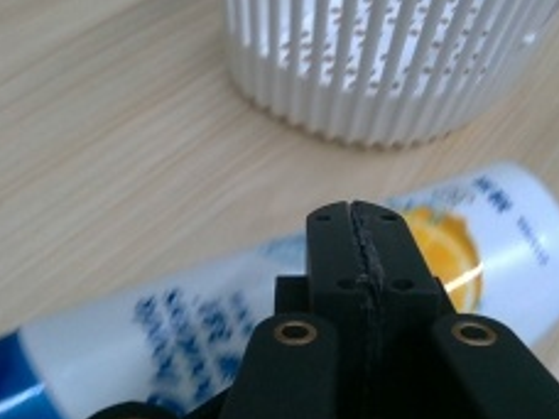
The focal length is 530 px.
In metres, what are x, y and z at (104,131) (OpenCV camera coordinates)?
(-0.066, -0.030, 0.204)

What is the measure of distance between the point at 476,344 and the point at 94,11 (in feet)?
0.761

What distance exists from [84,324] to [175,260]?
5.2cm

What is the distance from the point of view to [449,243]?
141mm

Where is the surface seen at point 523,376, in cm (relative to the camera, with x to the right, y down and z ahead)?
(2.9, 2.0, 6.1)

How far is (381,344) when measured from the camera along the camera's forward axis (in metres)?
0.076

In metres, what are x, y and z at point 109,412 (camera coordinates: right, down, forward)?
(-0.019, 0.023, 0.061)

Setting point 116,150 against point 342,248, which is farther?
point 116,150

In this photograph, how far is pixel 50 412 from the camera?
11.1 centimetres

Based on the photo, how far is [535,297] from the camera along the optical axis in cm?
14.0

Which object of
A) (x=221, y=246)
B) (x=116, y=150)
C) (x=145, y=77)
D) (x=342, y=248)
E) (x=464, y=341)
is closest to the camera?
(x=464, y=341)

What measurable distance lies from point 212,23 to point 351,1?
110mm

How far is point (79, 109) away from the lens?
209mm

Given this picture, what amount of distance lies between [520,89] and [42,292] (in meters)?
0.205

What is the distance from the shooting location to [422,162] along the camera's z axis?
202 mm

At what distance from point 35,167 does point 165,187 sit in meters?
0.047

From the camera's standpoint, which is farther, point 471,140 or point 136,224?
point 471,140

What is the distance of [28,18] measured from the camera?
23.8 centimetres

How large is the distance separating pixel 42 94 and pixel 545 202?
186mm

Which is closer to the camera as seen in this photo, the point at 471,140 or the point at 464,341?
the point at 464,341

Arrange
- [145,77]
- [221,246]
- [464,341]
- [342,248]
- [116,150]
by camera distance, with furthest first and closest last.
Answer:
[145,77], [116,150], [221,246], [342,248], [464,341]

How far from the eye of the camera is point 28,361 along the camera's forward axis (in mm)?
118

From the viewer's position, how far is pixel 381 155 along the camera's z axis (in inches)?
8.02
